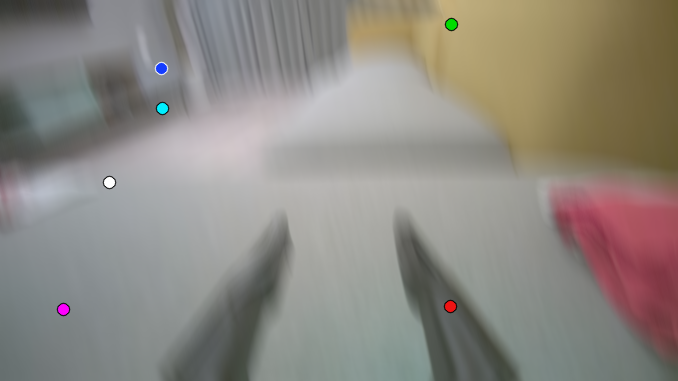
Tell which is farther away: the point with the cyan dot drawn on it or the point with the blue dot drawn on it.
the point with the cyan dot drawn on it
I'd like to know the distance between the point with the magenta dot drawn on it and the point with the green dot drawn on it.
approximately 154.3 cm
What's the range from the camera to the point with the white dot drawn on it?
approximately 39.4 cm
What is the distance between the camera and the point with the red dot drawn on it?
approximately 6.9 cm
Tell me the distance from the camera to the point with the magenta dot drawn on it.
approximately 18.8 cm
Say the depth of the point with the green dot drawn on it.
approximately 117.2 cm
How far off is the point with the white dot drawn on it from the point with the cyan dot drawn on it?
approximately 298.4 cm
